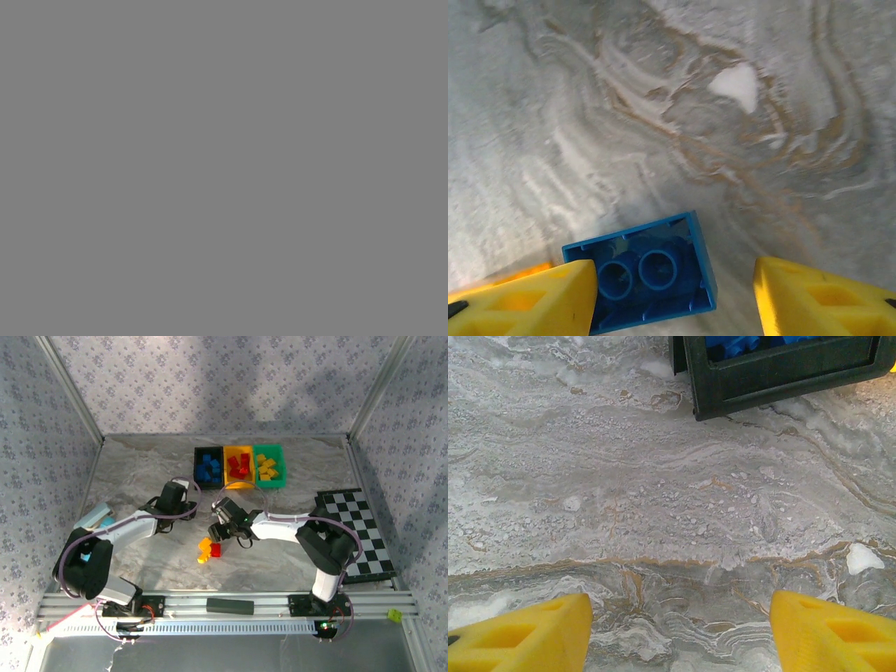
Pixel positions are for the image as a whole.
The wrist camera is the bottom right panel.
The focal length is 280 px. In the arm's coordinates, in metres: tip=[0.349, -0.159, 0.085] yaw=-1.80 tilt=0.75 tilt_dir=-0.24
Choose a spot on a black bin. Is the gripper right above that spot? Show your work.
Black bin: pixel (777, 371)
Spot straight below the gripper: (679, 600)
Error right in the image ≈ 0.056 m
Error up in the image ≈ 0.121 m
Image right, in the arm's axes = (cos(yaw), sin(yaw)) = (cos(-1.80), sin(-1.80)) = (-0.227, -0.974)
Image up, in the arm's axes = (-sin(yaw), cos(yaw)) = (0.974, -0.227)
Move = error right × image right + error up × image up = 0.056 × (-0.227, -0.974) + 0.121 × (0.974, -0.227) = (0.105, -0.082) m
Goal = tip + move = (0.349, -0.159) + (0.105, -0.082) = (0.454, -0.241) m
Distance to move = √(0.105² + (-0.082)²) = 0.133 m
Lined up (within 0.02 m)? 0.133 ≥ 0.02, so no
